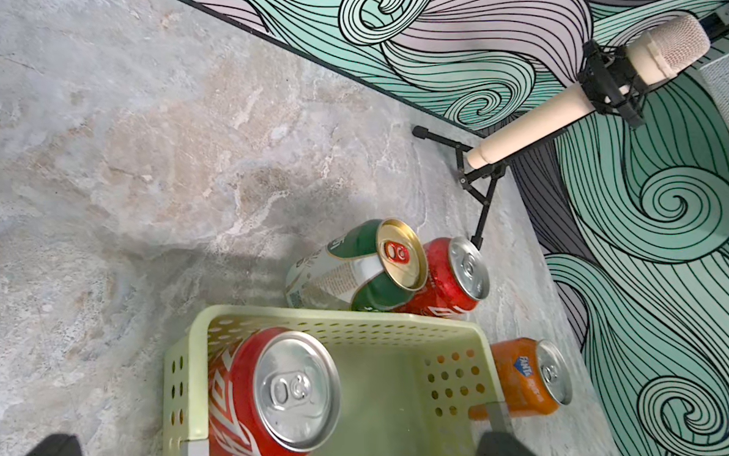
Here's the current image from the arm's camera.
what is distance between the spot at (165,18) and the spot at (215,78)
Report lengths in centimeters. Answer: 7.5 cm.
Give the depth of the spot at (165,18) relative to the camera. Report lengths in centimeters. Answer: 38.2 cm.
does the camera sit more than 26 cm from the spot at (222,197)
Yes or no? Answer: Yes.
